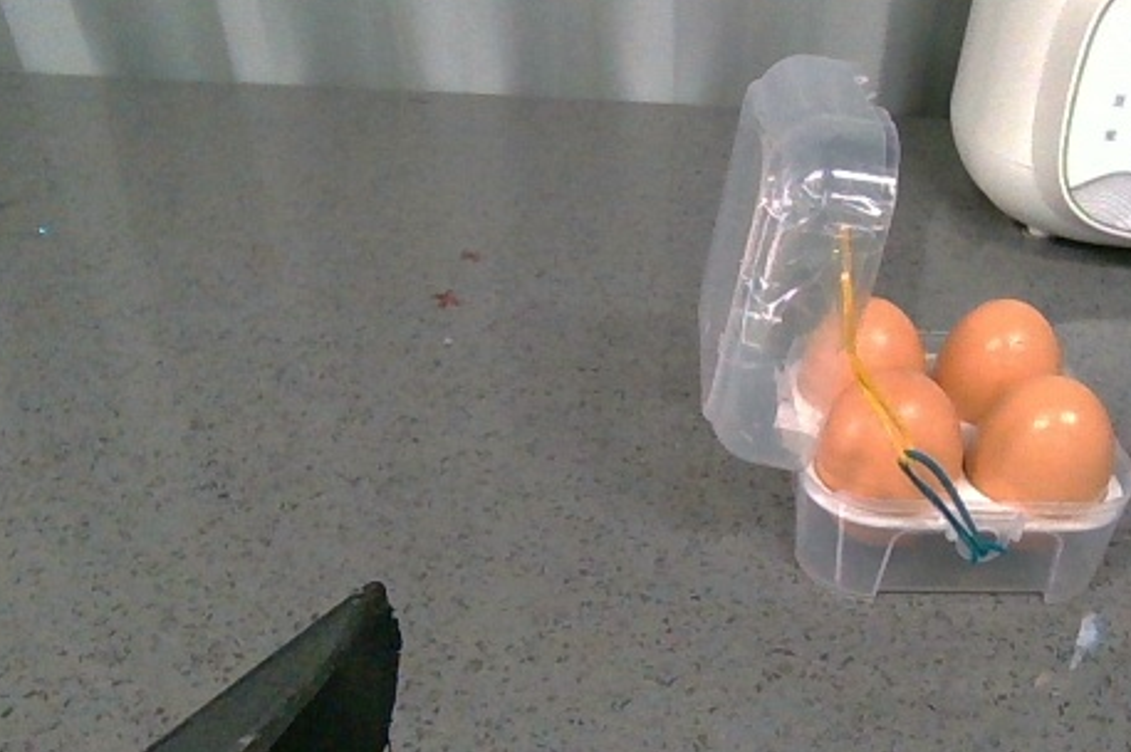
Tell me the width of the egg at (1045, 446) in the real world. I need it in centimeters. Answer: approximately 3.9 centimeters
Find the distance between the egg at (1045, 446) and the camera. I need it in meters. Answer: approximately 0.276 meters
